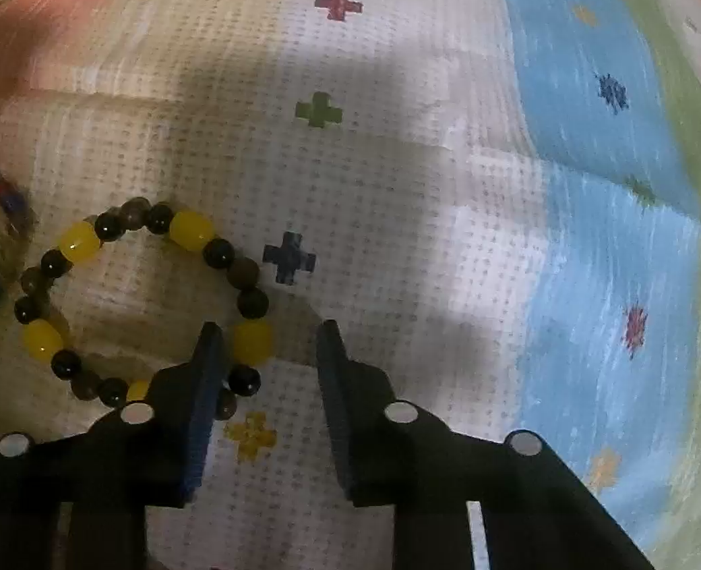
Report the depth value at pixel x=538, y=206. approximately 5.5in
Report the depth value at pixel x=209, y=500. approximately 4.3in
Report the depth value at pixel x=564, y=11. approximately 7.0in
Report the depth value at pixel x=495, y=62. approximately 6.1in
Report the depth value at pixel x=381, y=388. approximately 3.6in
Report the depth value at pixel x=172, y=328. approximately 4.6in
